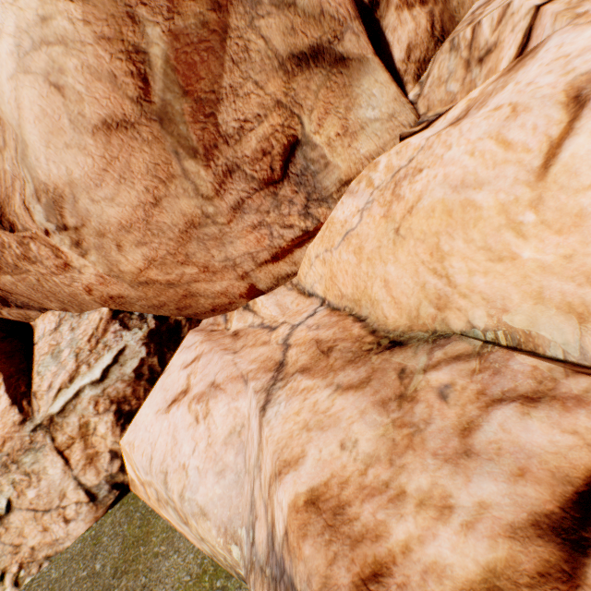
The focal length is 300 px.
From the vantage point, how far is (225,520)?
4066 mm

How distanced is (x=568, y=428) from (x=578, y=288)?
4.66ft

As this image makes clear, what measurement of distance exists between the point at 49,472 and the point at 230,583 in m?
4.54

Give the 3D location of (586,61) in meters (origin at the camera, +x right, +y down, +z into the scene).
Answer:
(2.78, -2.23, 2.82)

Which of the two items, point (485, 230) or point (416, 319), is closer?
point (485, 230)

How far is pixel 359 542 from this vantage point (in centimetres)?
200

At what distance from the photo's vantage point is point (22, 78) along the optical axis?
439cm

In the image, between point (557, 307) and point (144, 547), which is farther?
point (144, 547)

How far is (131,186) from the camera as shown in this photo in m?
5.20

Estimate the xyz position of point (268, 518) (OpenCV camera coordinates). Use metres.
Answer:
(-0.27, 2.22, 2.94)

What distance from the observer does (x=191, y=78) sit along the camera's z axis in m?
5.09

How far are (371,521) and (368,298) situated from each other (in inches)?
128

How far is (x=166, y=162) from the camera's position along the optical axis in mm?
5059

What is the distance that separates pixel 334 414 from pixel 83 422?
6.07 metres

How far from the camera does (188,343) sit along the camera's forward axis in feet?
24.5

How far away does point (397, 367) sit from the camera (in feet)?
11.0

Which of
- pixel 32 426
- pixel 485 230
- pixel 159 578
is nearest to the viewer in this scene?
pixel 485 230

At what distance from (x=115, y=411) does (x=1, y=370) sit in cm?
267

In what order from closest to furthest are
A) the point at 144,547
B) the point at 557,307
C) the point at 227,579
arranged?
the point at 557,307 → the point at 227,579 → the point at 144,547

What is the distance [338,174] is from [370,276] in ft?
8.34

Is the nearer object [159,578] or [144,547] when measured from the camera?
[159,578]

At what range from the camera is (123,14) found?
4.50 metres

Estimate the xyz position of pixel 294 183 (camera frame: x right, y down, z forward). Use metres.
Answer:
(-0.03, -2.25, 5.92)
